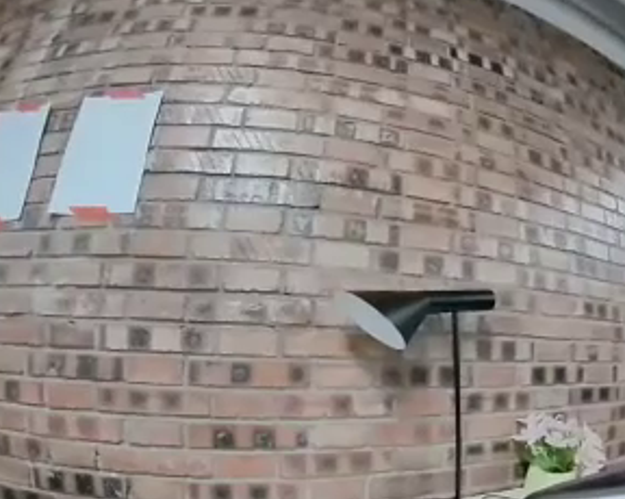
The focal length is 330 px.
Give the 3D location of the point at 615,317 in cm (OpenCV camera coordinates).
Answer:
(87.1, 15.0, 69.1)

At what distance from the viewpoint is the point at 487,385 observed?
0.614 meters

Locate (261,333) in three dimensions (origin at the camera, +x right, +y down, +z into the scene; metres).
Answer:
(-0.101, 0.155, 0.618)

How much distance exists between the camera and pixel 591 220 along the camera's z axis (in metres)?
0.771

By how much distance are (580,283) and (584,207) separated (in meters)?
0.244

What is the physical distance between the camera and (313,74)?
0.793 m

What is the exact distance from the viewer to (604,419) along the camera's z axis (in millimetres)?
599

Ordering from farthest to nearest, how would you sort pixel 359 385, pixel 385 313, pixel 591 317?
pixel 591 317
pixel 359 385
pixel 385 313

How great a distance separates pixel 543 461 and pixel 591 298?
0.486m

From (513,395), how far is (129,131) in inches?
41.68

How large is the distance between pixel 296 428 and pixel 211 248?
15.29 inches

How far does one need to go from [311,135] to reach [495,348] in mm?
634

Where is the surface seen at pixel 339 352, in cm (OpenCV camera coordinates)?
(5.0, 19.9, 61.7)

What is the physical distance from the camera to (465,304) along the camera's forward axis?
573 millimetres

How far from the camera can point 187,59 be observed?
2.570ft

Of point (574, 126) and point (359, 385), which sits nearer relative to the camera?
point (359, 385)

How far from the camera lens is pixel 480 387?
61.2 cm

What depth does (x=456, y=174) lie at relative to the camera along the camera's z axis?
2.469 ft

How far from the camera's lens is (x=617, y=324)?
27.00 inches

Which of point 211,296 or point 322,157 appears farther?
point 322,157

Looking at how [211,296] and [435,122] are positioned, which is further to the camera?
[435,122]

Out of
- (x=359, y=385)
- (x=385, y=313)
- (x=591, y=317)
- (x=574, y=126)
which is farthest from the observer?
(x=574, y=126)

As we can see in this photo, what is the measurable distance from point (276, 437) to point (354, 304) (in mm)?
305
